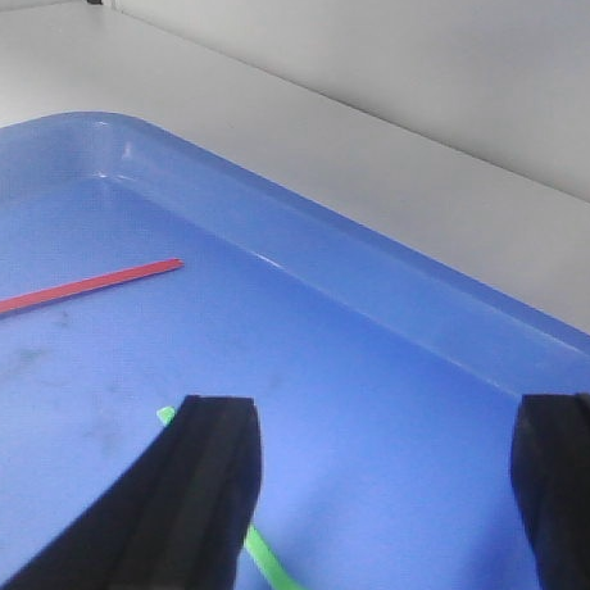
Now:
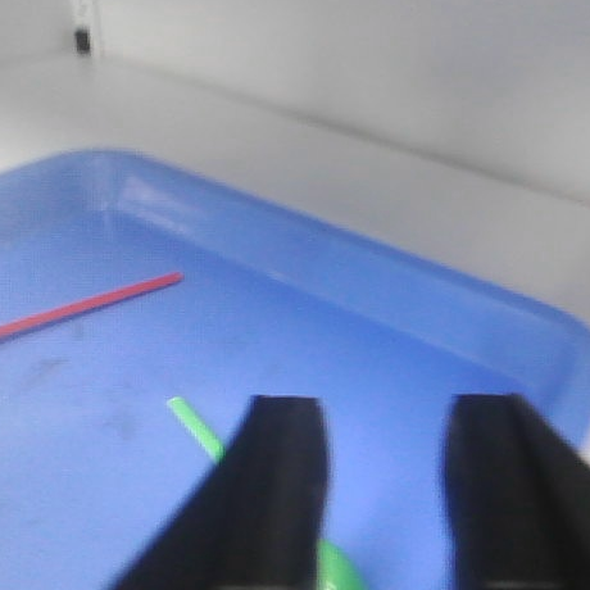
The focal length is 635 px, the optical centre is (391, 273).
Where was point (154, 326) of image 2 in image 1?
[148, 319]
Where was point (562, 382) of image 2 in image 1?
out of view
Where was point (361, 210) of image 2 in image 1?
[380, 200]
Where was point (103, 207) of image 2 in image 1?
[101, 177]
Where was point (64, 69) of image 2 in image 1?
[71, 20]
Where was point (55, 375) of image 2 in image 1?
[34, 370]
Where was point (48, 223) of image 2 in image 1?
[39, 192]
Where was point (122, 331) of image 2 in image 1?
[112, 322]
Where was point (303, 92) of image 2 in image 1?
[324, 65]
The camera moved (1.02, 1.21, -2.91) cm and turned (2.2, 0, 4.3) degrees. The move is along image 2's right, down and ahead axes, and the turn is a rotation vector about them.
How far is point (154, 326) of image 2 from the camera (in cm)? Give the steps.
Match in image 1: (148, 319)
Lens distortion: small
Corrected for the turn = (148, 319) rotated by (-2.2, 0, -4.3) degrees = (152, 362)
Shift in y = 362 − 326 = 36 px
Pixels from centre = 362 − 273 = 89 px
Depth = (focal length × move down − pixels from centre × move ahead) / shift = (635 × 1.21 − 89 × (-2.91)) / 36 = (768.35 − (-258.99)) / 36 = 1027.34 / 36 = 28.5 cm
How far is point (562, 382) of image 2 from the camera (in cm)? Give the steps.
Match in image 1: out of view, so can't triangulate
Estimated depth ≈ 25.8 cm
